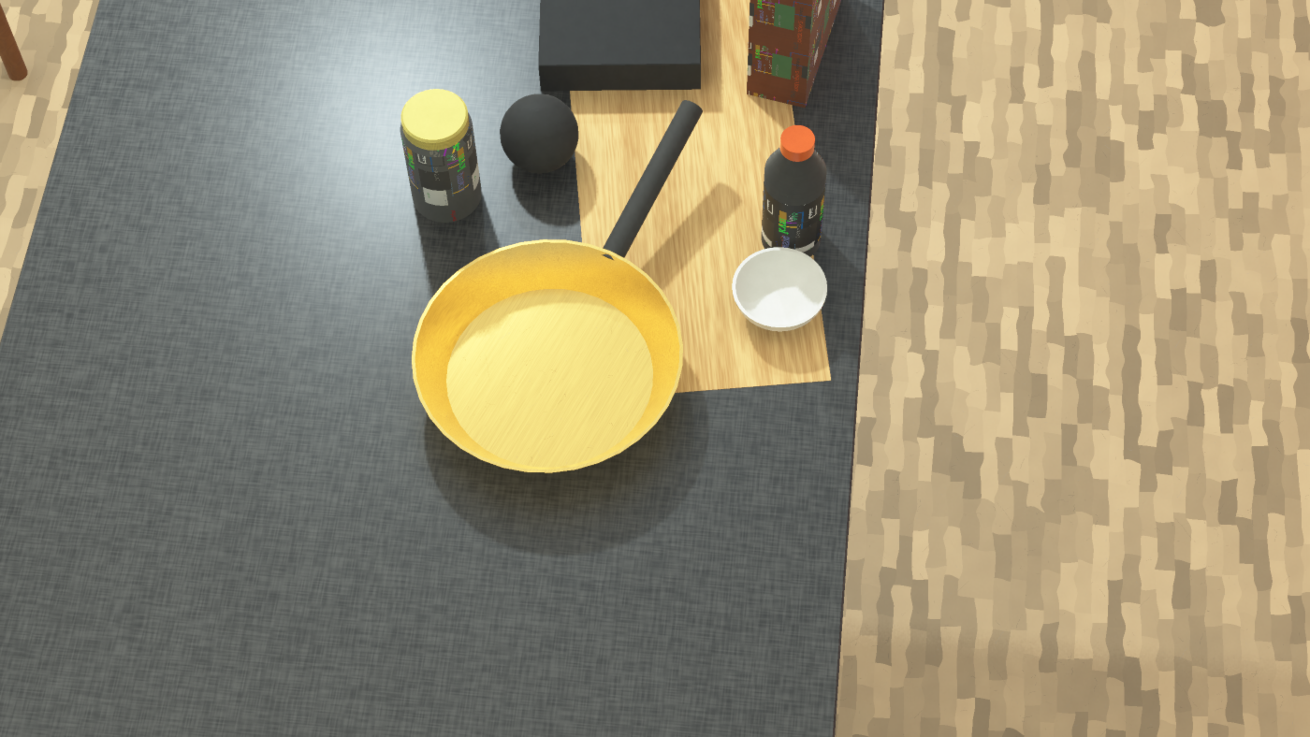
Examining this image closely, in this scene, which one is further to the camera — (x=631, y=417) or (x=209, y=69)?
(x=209, y=69)

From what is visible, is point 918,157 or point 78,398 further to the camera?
point 918,157

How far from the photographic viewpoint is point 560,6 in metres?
2.22

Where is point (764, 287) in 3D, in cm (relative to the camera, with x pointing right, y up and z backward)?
(10.0, 7.4, -209.6)

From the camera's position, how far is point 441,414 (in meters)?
2.00

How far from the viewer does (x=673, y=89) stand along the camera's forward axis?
2.22 m

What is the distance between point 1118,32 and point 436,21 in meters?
1.38

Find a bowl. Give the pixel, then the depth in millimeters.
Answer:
[779, 289], 2095 millimeters

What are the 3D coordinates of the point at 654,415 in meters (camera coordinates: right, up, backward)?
(0.000, -0.041, -1.991)

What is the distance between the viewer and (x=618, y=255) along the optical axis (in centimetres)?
206.7

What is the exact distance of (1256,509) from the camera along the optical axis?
9.575 feet

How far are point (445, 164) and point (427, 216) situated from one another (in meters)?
0.09

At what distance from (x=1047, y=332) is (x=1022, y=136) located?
1.065ft

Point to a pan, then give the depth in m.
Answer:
[555,342], 2.069 m

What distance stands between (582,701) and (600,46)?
0.66 meters

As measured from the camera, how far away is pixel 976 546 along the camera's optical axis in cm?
289.7

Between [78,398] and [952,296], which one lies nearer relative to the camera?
[78,398]

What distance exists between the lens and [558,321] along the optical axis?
2.08 m

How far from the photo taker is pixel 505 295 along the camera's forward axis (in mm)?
2092
